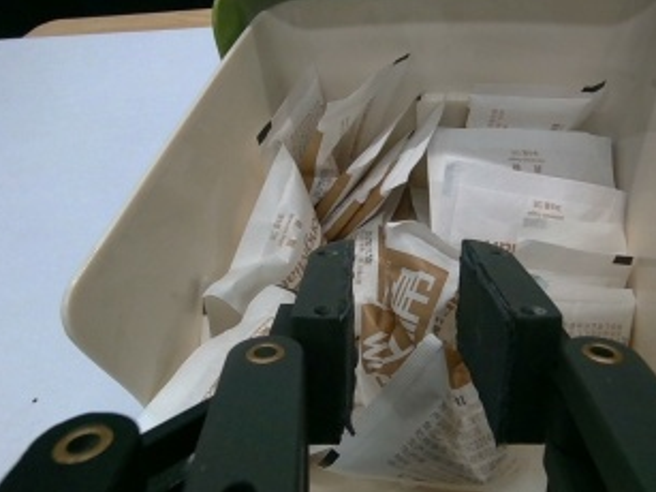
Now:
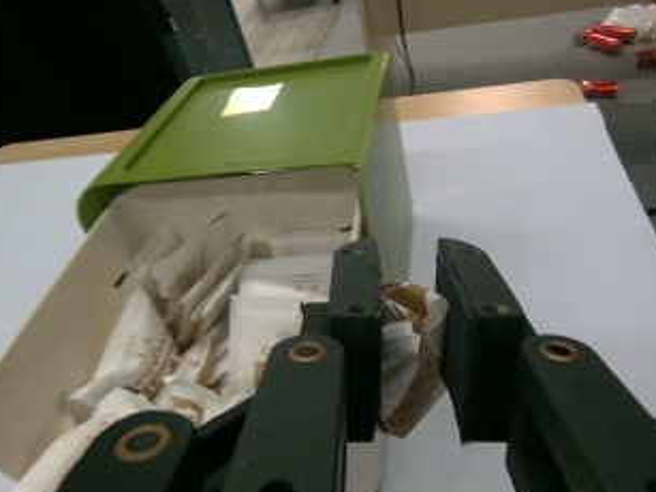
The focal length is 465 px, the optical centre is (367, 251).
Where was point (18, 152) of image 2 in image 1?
[67, 29]
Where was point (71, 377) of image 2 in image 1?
[202, 264]
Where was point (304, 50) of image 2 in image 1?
out of view
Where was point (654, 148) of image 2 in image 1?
out of view
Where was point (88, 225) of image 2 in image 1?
[225, 48]
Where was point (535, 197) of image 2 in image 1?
out of view
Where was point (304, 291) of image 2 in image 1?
[525, 172]
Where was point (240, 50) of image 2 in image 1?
out of view
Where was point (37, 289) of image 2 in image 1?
[106, 172]
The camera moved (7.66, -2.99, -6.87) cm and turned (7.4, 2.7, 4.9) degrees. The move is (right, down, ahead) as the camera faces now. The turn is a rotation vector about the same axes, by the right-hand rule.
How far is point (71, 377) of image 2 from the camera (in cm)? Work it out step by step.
Match in image 1: (202, 264)
Lens distortion: small
With the camera's turn undone = (202, 264) rotated by (-7.4, -2.7, -4.9) degrees = (179, 341)
Parallax in x = 179 - 71 = 108 px
Pixels from centre = 179 - 367 = -188 px
Depth = (focal length × move right - pixels from centre × move ahead) / parallax = (465 × 7.66 - (-188) × (-6.87)) / 108 = (3561.9 - 1291.56) / 108 = 2270.34 / 108 = 21.0 cm
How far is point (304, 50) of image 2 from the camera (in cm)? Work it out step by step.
Match in image 1: out of view, so can't triangulate
Estimated depth ≈ 232.0 cm
